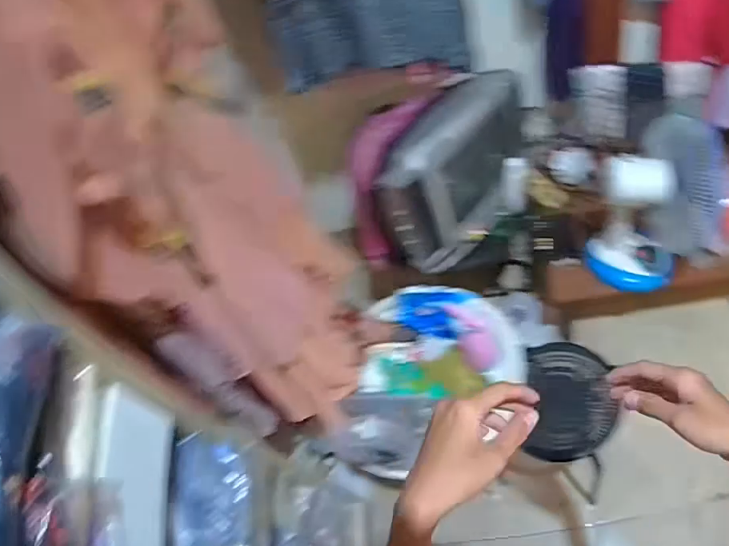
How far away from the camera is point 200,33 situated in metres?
0.773

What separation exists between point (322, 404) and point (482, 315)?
0.392m

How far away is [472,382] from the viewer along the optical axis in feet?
3.195

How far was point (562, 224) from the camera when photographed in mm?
1338

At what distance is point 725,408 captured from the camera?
31.3cm

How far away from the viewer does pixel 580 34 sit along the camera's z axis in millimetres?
1176

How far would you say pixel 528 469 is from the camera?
1383 millimetres

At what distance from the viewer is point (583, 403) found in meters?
0.932

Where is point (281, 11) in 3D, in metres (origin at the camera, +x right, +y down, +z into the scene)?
(-0.223, -0.572, 0.985)

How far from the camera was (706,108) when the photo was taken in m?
1.164

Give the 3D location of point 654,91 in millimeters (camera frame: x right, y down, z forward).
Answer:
(815, -566, 1203)

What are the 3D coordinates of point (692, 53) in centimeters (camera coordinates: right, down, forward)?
(88.5, -67.5, 108.9)

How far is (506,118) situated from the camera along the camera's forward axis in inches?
46.86
